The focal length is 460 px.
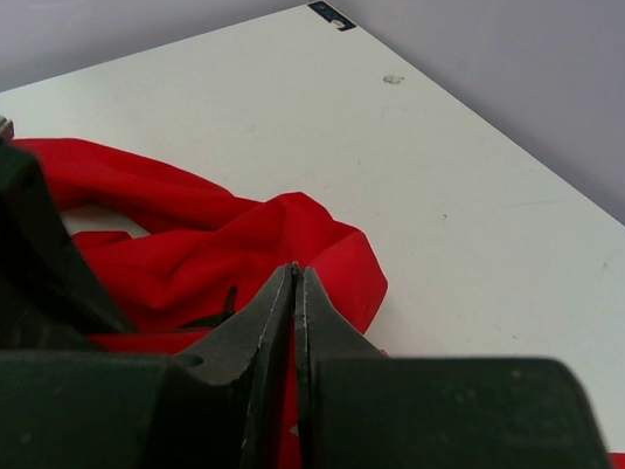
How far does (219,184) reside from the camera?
546mm

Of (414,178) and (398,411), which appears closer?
(398,411)

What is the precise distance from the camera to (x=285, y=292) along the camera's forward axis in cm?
11.9

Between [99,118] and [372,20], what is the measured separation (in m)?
0.461

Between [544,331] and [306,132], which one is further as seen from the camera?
[306,132]

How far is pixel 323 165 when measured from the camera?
1.872 ft

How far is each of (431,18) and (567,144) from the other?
0.862 ft

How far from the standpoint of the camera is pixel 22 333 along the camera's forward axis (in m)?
0.176

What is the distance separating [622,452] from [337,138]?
0.441 m

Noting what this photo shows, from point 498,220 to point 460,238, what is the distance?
0.055m

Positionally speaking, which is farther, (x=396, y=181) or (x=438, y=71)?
(x=438, y=71)

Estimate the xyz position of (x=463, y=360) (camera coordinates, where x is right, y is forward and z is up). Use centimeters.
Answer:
(1.1, 3.4, -0.9)

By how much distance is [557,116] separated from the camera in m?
0.548

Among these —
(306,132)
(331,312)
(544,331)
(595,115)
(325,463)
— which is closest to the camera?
(325,463)

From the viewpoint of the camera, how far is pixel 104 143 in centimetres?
58.7

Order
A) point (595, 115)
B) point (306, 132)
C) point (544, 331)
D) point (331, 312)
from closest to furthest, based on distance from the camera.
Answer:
1. point (331, 312)
2. point (544, 331)
3. point (595, 115)
4. point (306, 132)

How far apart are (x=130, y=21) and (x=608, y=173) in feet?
2.322

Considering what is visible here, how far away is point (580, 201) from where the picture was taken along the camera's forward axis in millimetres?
541

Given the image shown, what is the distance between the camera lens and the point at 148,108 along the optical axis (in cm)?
63.3

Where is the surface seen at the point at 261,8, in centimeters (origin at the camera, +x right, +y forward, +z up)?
(-9.3, 81.9, 40.9)

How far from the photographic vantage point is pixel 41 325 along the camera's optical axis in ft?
0.614

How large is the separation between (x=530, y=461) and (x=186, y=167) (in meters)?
0.567

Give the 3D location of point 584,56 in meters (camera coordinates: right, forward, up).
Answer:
(0.295, 0.487, 0.193)
